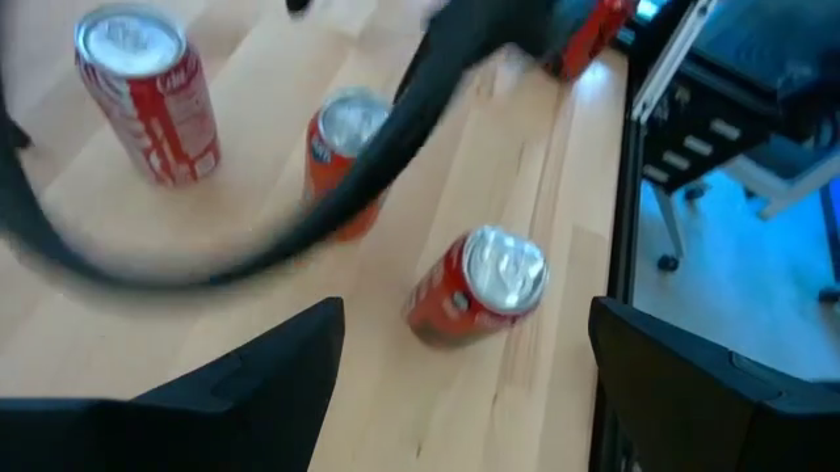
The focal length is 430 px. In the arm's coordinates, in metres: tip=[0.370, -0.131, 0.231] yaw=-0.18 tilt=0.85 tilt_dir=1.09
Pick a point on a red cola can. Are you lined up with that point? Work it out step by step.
Red cola can: at (477, 294)
Spot straight below the gripper: (336, 400)
Gap right in the picture ≈ 0.059 m
Gap up in the picture ≈ 0.048 m
Picture right, in the arm's axes = (cos(yaw), sin(yaw)) = (cos(-0.18), sin(-0.18)) = (0.984, -0.179)
Picture up, in the arm's axes = (-sin(yaw), cos(yaw)) = (0.179, 0.984)
Move = gap right * picture right + gap up * picture up = 0.059 * (0.984, -0.179) + 0.048 * (0.179, 0.984) = (0.067, 0.037) m
Goal = tip + move = (0.370, -0.131) + (0.067, 0.037) = (0.437, -0.094) m
Distance to move = sqrt(0.067^2 + 0.037^2) = 0.077 m
Lined up (within 0.02 m)? 0.077 >= 0.02, so no
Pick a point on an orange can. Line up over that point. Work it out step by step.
Orange can: at (345, 123)
Spot straight below the gripper: (336, 400)
Gap right in the picture ≈ -0.026 m (measured parallel to the ground, though from here the point appears right of the landing spot)
Gap up in the picture ≈ 0.141 m
Picture right, in the arm's axes = (cos(yaw), sin(yaw)) = (cos(-0.18), sin(-0.18)) = (0.984, -0.179)
Picture up, in the arm's axes = (-sin(yaw), cos(yaw)) = (0.179, 0.984)
Move = gap right * picture right + gap up * picture up = -0.026 * (0.984, -0.179) + 0.141 * (0.179, 0.984) = (0.000, 0.143) m
Goal = tip + move = (0.370, -0.131) + (0.000, 0.143) = (0.370, 0.012) m
Distance to move = sqrt(0.000^2 + 0.143^2) = 0.143 m
Lined up before the move (within 0.02 m)? 0.143 >= 0.02, so no
